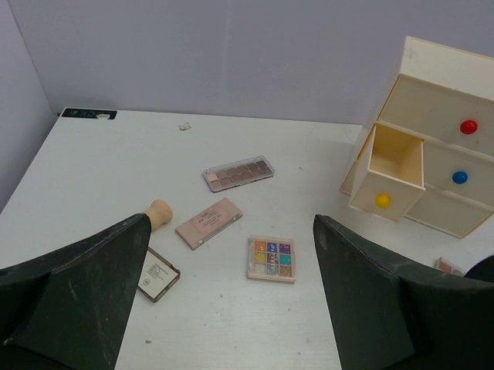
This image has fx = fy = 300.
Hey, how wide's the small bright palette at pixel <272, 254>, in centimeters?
It measures about 7 centimeters.
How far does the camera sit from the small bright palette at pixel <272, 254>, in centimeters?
That's 46 centimeters.
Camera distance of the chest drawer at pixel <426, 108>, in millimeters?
Roughly 422 millimeters.
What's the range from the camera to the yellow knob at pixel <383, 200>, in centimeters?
Close to 41 centimeters.
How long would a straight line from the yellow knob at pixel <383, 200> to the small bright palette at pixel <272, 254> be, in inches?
approx 7 inches
